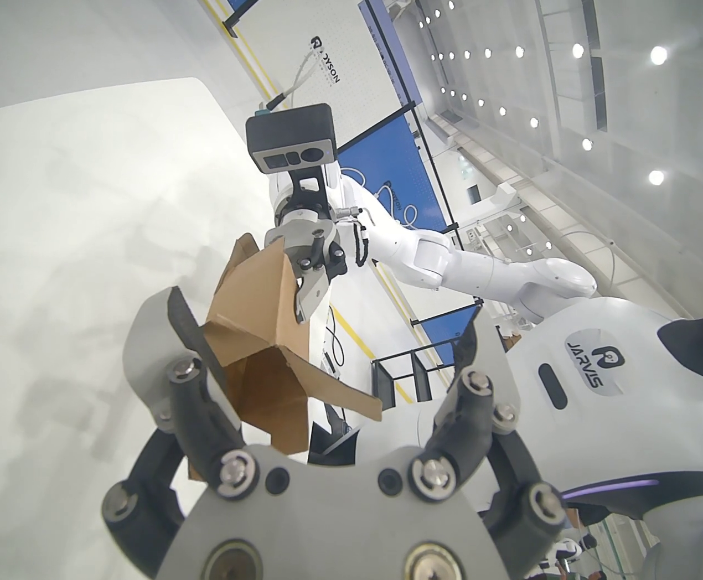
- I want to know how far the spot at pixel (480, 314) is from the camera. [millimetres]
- 114 millimetres or so.
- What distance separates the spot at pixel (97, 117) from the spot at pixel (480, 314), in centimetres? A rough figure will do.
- roughly 48 centimetres
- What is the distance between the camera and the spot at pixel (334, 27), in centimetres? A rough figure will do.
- Close to 215 centimetres.
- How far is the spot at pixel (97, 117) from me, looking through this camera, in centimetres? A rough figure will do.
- It's 30 centimetres away.
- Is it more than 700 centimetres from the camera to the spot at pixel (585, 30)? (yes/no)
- No.
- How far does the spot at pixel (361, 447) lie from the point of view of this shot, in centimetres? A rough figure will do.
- The camera is 63 centimetres from the spot at pixel (361, 447).
